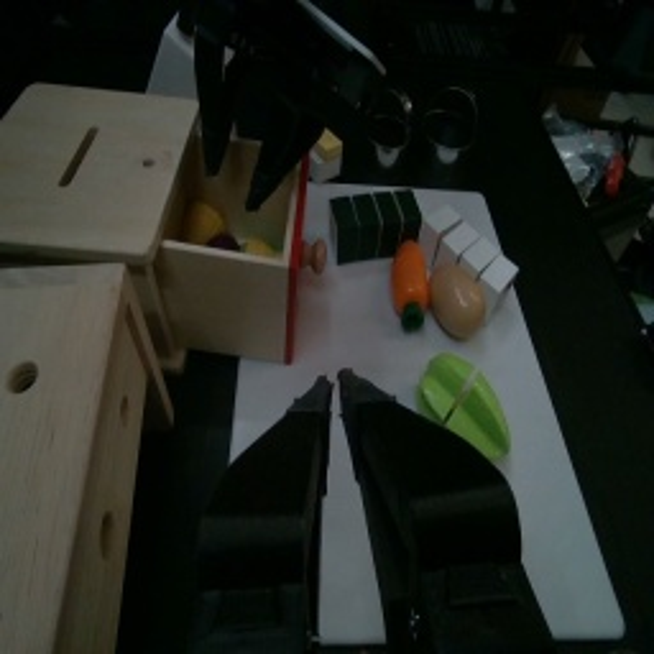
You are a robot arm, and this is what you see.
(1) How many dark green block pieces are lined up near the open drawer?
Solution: Four pieces
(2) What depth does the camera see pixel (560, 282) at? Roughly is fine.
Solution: 391 mm
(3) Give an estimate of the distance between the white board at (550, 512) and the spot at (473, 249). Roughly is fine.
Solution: 169 mm
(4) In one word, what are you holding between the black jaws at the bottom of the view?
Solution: Nothing
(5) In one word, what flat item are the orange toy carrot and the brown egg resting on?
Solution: Board
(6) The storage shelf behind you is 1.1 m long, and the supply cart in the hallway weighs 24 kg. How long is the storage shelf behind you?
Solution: 1.1 m
